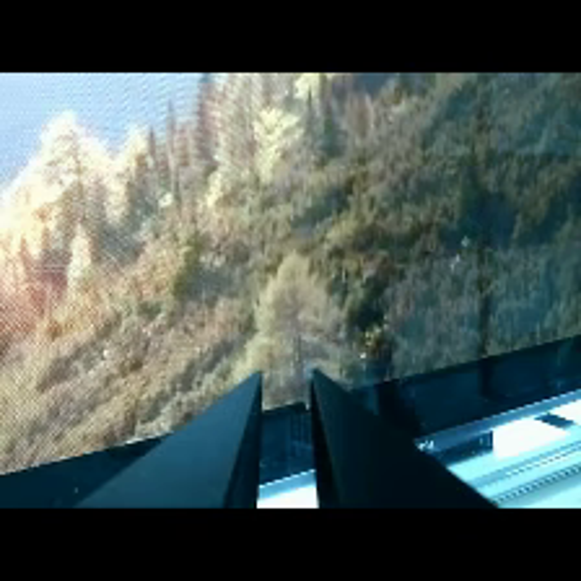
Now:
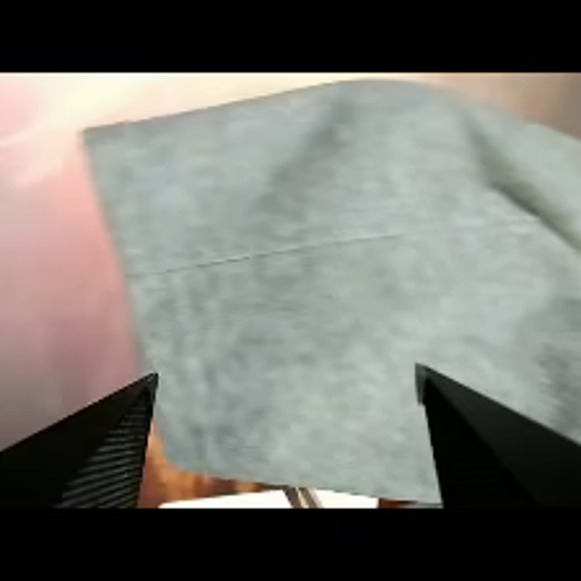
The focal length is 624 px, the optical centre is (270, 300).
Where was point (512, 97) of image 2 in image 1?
out of view
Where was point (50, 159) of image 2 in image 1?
out of view
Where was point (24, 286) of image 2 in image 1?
out of view
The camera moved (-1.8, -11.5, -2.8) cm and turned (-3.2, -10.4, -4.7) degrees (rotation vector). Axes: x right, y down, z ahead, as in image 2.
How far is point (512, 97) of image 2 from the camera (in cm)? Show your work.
In image 1: out of view, so can't triangulate
Depth: about 30.5 cm
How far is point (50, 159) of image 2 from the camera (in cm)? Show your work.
In image 1: out of view, so can't triangulate
Depth: about 25.8 cm
